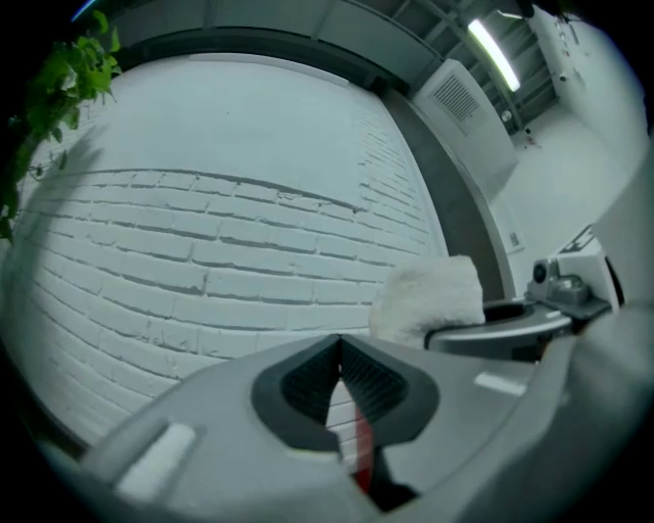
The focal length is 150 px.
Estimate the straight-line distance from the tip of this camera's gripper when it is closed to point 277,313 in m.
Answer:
0.24

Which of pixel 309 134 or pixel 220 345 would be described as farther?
pixel 309 134

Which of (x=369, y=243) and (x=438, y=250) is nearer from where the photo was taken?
(x=369, y=243)

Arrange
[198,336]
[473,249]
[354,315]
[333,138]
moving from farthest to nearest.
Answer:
[333,138]
[473,249]
[354,315]
[198,336]

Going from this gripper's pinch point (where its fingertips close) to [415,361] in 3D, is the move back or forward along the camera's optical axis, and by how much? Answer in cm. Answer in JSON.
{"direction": "back", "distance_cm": 5.2}

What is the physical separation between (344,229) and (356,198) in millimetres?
138

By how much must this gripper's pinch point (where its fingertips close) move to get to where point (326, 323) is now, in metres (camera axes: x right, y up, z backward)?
(-0.018, -0.095, -0.235)

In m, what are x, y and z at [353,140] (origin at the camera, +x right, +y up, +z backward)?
(0.108, 0.583, -0.636)

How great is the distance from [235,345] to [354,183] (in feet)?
1.95

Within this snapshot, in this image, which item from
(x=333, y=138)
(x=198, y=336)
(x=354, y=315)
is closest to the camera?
(x=198, y=336)

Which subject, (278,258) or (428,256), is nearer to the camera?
(278,258)

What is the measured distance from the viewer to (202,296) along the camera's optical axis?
0.26 m

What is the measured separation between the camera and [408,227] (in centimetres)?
58.1

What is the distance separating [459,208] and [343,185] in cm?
53.3

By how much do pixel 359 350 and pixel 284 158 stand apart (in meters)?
0.55

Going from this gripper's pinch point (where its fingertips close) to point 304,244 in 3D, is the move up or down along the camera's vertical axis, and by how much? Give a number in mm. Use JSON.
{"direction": "up", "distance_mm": 92}

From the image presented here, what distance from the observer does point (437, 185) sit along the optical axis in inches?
25.93

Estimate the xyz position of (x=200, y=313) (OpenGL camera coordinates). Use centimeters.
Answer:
(-26.2, -10.8, -24.7)

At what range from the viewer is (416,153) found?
796 millimetres

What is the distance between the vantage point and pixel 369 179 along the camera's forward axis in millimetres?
577

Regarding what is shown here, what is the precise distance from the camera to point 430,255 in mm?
588

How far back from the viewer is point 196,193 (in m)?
0.30

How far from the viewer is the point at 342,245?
42.7 centimetres

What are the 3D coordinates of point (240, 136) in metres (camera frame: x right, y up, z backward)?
(-0.310, 0.426, -0.400)

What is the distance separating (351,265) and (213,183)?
1.446 feet

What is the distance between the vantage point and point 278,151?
1.439ft

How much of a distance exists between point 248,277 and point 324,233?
0.22 metres
